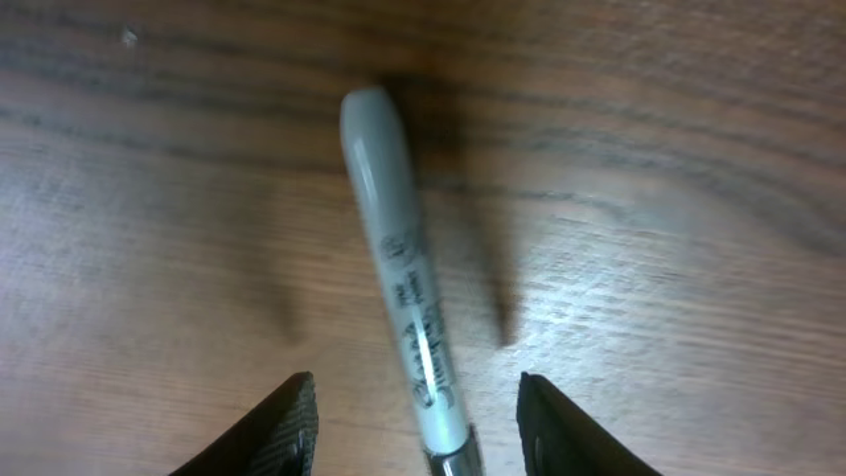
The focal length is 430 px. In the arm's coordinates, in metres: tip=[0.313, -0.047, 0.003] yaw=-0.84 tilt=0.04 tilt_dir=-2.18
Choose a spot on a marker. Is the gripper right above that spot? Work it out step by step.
Marker: at (403, 291)
Where the gripper would land: (418, 383)
Gap right in the picture ≈ -0.003 m
Gap up in the picture ≈ 0.025 m
Picture right, in the arm's axes = (cos(yaw), sin(yaw)) = (cos(-0.84), sin(-0.84)) = (0.667, -0.745)
Picture up, in the arm's axes = (-sin(yaw), cos(yaw)) = (0.745, 0.667)
Move = gap right * picture right + gap up * picture up = -0.003 * (0.667, -0.745) + 0.025 * (0.745, 0.667) = (0.017, 0.019) m
Target = tip + move = (0.313, -0.047) + (0.017, 0.019) = (0.330, -0.028) m
Distance to move = sqrt(0.017^2 + 0.019^2) = 0.025 m
Lined up (within 0.02 m)? 0.025 >= 0.02, so no
